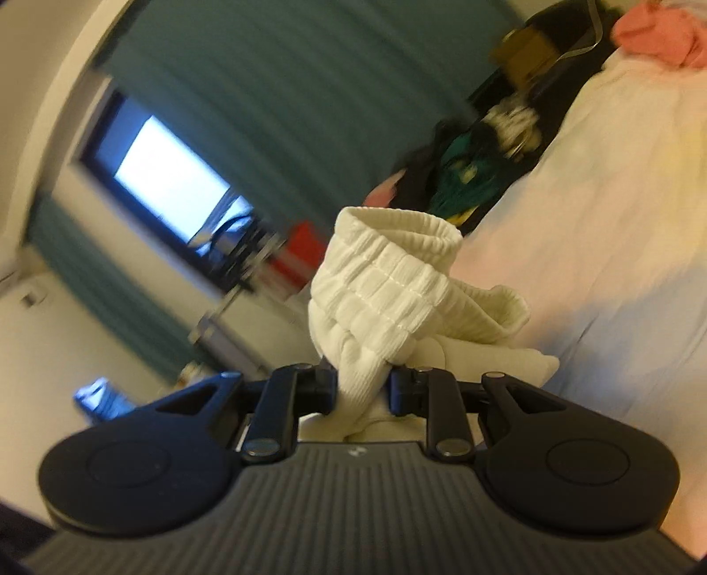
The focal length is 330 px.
From where this photo was taken, how far away is the spot at pixel (148,300), in metres? Reply in plain English.
Answer:
Approximately 1.88 m.
From where this photo was taken, how far away is the spot at pixel (233,352), in metres? Reply in plain English.
Answer:
Approximately 1.35 m.
From where this photo was taken, how far away is the spot at pixel (547,330), in metres? Reply in plain English.
Answer:
Approximately 0.33 m.
From where this photo was taken, how far away is the spot at pixel (411,87), in metres? Reply in plain English.
Answer:
Approximately 1.35 m.
From where this photo was taken, how far away is the spot at pixel (216,333), in metres? Reply in plain English.
Answer:
Approximately 1.30 m.
From where this photo was taken, how far away is the spot at pixel (244,226), in metres? Reply in plain English.
Answer:
Approximately 1.32 m.
